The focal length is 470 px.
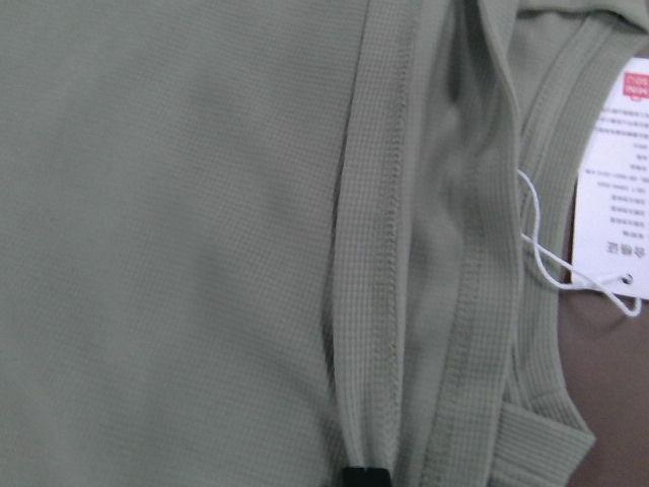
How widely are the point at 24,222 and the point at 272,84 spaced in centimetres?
11.5

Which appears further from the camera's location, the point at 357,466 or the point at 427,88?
the point at 427,88

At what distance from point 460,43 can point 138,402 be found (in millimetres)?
189

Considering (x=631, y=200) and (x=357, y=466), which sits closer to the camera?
(x=357, y=466)

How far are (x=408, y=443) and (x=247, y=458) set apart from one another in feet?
0.183

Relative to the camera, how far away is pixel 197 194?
7.28 inches

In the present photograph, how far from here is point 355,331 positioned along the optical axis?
0.165 m

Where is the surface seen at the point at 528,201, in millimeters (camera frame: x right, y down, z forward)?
(78, -15, 179)

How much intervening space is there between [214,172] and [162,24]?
0.075 m

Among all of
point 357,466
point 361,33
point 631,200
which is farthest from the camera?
point 361,33

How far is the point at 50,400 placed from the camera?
6.76 inches

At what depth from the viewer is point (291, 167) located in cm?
18.5

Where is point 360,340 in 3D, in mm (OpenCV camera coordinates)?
(12, 34, 164)

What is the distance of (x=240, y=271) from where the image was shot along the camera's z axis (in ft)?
0.582

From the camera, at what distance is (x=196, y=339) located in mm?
176

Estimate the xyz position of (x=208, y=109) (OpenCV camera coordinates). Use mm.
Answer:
(-49, -55, 195)

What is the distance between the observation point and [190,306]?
17.9cm

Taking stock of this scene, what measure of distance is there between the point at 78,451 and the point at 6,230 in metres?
0.092

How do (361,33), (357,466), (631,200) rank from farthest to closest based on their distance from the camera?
(361,33), (631,200), (357,466)

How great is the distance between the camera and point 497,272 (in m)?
0.173

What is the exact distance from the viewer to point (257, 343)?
0.172 meters

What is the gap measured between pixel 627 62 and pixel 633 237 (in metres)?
0.073
